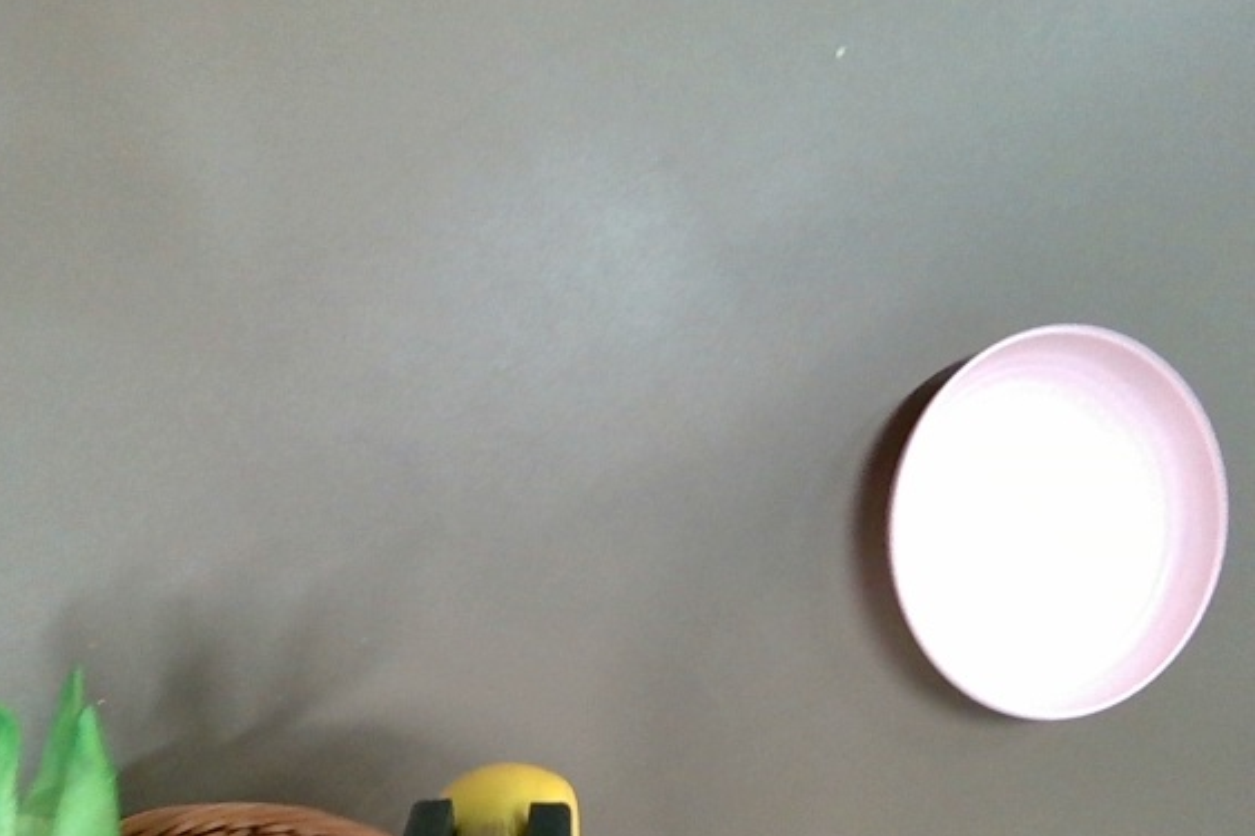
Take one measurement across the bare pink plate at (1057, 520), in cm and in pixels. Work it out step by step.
Actual size ≈ 20.0 cm
Edge pixels: (1056, 326), (1056, 718)
Size in the image = 718 - 326 = 392 px
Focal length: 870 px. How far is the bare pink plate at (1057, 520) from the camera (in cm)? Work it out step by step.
Distance = focal length × actual size / size in the image = 870 × 20.0 / 392 = 44.4 cm
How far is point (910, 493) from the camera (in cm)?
42.3
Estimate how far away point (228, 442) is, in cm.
36.7
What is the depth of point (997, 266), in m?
0.440
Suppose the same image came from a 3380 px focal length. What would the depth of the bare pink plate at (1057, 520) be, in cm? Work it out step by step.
Distance = focal length × actual size / size in the image = 3380 × 20.0 / 392 = 172.4 cm
